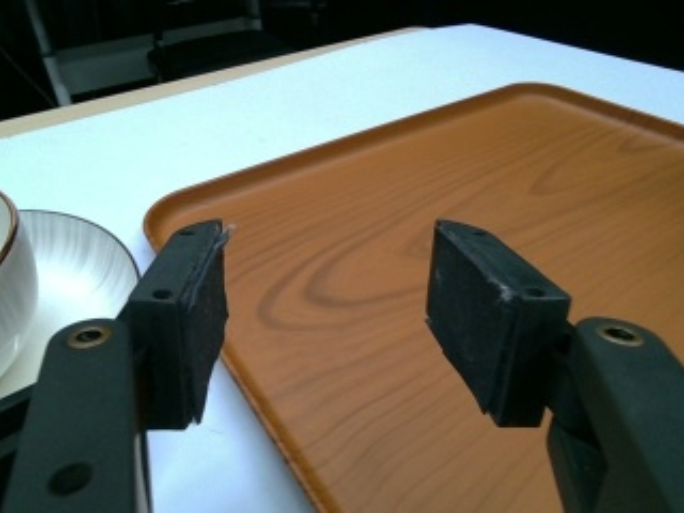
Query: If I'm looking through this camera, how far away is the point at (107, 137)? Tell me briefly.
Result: Roughly 14.5 inches.
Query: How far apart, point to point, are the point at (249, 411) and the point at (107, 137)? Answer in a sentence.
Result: It's about 11.5 inches.
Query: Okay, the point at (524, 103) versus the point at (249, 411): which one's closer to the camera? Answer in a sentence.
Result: The nearer one is the point at (249, 411).
